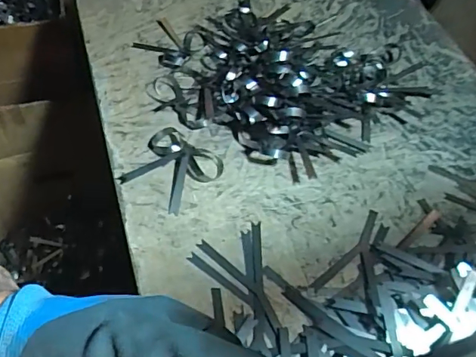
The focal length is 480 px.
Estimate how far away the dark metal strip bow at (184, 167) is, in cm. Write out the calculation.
Edges: (152, 135), (219, 178)
Physical size ≈ 8.8 cm
Size in the image = √((219 − 152)² + (178 − 135)²) = 80 px
Distance from the camera = focal length × physical size / size in the image = 480 × 8.8 / 80 = 52.8 cm
